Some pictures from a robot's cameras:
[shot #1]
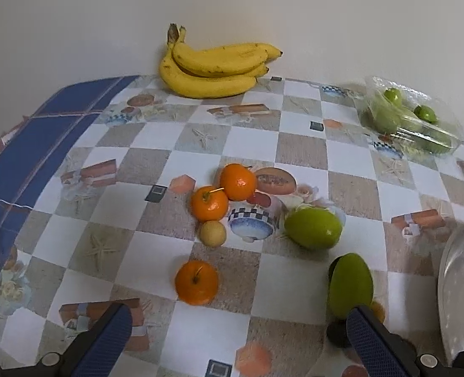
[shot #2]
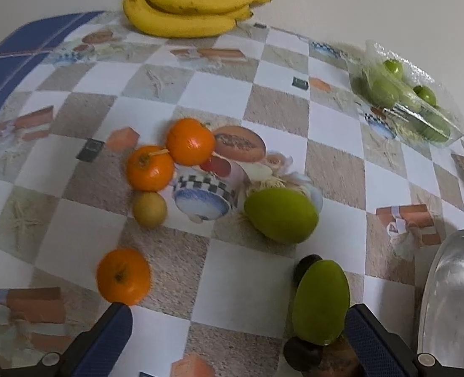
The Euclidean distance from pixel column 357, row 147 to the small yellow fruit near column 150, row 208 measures 22 cm.
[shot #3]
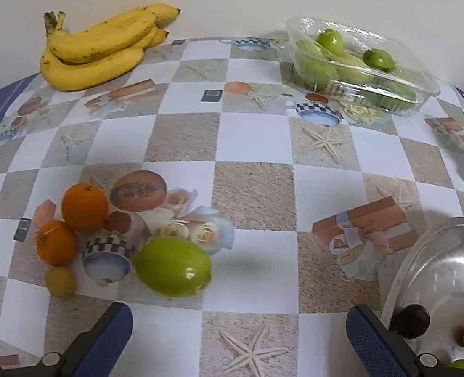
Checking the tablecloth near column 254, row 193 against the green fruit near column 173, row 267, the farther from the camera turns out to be the tablecloth.
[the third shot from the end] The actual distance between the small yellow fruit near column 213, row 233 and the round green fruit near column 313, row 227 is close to 9 cm.
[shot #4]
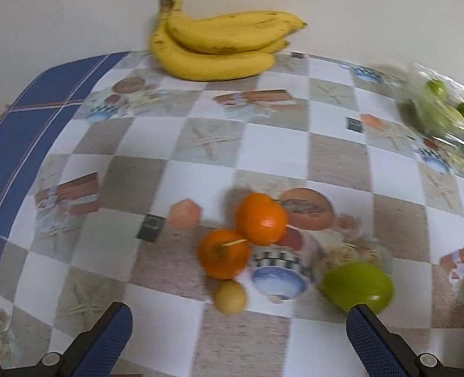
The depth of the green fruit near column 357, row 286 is 15 cm.
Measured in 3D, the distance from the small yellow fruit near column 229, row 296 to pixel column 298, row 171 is 13 cm.
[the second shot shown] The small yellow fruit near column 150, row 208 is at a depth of 17 cm.
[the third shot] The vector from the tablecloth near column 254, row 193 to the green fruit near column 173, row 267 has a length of 9 cm.
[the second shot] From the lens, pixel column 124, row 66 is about 27 cm away.
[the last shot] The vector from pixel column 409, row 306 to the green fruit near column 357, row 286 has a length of 7 cm.
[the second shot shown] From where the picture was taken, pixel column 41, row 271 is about 15 cm away.
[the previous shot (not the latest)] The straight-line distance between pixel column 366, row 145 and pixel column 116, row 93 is 30 cm.
